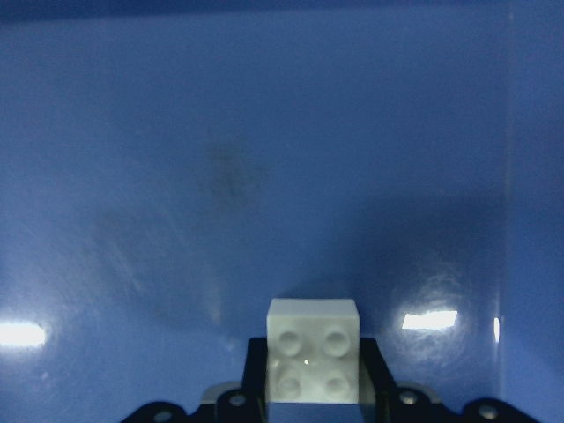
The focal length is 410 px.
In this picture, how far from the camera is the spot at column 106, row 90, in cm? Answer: The depth is 15.6 centimetres.
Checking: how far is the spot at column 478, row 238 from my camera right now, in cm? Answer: I'd estimate 16.5 centimetres.
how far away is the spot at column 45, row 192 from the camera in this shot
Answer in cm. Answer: It's roughly 16.5 centimetres from the lens.
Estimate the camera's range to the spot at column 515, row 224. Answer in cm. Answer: Close to 16.3 centimetres.
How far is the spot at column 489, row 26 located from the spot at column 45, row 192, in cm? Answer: 18.3 centimetres or so.
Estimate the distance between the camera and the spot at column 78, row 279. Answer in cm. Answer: Estimated at 17.1 centimetres.
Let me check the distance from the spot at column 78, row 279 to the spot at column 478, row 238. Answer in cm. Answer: I get 16.4 centimetres.
